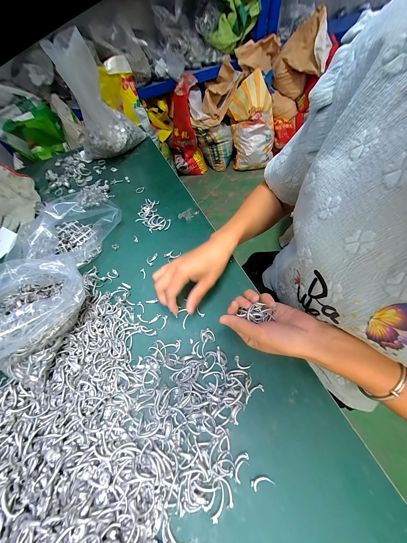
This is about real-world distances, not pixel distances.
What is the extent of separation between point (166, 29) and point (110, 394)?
185.2cm

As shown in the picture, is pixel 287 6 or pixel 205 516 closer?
pixel 205 516

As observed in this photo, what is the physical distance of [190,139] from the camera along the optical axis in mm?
1429

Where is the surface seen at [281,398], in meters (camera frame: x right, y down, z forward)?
(0.102, 0.165, 0.244)

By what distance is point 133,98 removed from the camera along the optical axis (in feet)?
3.749

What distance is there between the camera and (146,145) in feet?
1.880

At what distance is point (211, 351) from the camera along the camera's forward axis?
277 millimetres

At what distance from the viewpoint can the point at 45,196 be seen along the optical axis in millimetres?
498

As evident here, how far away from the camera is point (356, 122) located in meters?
0.174

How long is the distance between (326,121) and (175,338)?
33.1 cm

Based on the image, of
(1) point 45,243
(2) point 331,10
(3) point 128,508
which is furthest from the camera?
(2) point 331,10

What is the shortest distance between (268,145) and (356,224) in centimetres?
173.9

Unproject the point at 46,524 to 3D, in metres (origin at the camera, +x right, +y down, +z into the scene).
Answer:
(-0.157, 0.254, 0.189)

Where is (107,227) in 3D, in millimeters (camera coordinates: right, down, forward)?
(-194, -88, 378)

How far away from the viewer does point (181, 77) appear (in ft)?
4.219

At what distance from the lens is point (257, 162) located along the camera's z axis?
1.599 metres

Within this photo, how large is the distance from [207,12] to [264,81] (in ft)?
1.802

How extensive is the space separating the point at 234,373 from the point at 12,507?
0.893 ft

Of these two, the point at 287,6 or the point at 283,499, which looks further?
the point at 287,6

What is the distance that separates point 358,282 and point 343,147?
0.442 ft

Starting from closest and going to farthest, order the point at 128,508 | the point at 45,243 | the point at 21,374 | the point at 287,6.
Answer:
the point at 128,508
the point at 21,374
the point at 45,243
the point at 287,6

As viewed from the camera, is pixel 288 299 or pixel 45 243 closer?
pixel 288 299

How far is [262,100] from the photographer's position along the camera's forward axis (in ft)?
4.545
